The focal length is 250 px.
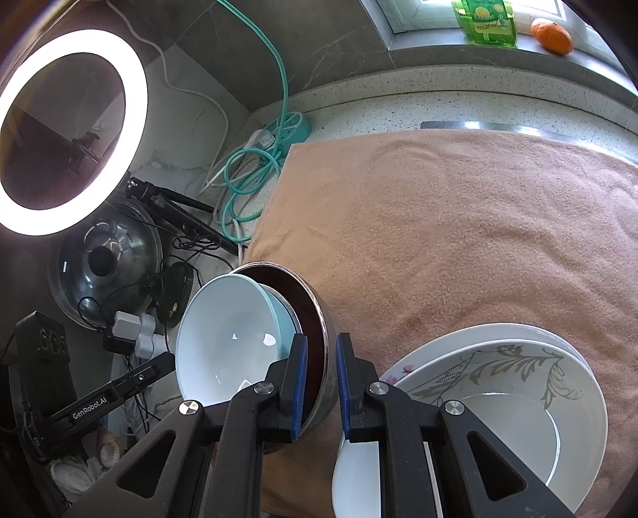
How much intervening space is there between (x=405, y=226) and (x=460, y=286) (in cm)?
7.3

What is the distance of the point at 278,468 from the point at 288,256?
227 mm

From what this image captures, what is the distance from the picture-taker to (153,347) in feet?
1.252

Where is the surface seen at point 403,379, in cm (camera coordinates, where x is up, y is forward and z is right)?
(-5.6, 12.1, 4.5)

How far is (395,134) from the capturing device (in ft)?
0.834

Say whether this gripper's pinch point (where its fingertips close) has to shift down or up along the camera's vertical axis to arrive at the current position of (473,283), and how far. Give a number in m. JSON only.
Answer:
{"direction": "up", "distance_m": 0.032}

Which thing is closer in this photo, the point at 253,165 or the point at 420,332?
the point at 420,332

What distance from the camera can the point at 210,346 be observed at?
176 mm

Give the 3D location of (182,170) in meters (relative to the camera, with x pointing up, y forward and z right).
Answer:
(0.207, 0.394, -0.268)

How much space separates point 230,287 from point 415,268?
0.144 m

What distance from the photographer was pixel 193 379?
0.163m

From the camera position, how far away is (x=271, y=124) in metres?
0.434

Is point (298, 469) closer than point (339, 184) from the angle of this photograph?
Yes

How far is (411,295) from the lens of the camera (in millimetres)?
186

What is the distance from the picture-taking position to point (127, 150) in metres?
0.213

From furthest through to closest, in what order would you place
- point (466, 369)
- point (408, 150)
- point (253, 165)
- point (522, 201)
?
point (253, 165) > point (408, 150) > point (522, 201) > point (466, 369)

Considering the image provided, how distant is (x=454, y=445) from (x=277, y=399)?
0.195 ft

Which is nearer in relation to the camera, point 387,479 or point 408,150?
point 387,479

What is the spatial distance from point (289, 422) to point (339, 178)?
25.9cm

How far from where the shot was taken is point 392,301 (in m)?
0.193

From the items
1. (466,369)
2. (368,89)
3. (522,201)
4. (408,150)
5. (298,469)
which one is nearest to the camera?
(466,369)

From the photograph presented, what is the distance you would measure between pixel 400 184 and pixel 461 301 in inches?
5.15

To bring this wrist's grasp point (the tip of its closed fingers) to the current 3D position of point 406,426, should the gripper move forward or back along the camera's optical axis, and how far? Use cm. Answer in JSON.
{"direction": "back", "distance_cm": 7.0}

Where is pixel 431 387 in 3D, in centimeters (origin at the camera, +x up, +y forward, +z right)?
(-6.6, 12.6, 6.6)

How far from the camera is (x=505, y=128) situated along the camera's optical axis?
213mm

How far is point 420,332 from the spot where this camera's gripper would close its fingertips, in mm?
88

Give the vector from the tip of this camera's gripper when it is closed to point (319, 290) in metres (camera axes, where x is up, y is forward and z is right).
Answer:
(0.023, 0.102, -0.002)
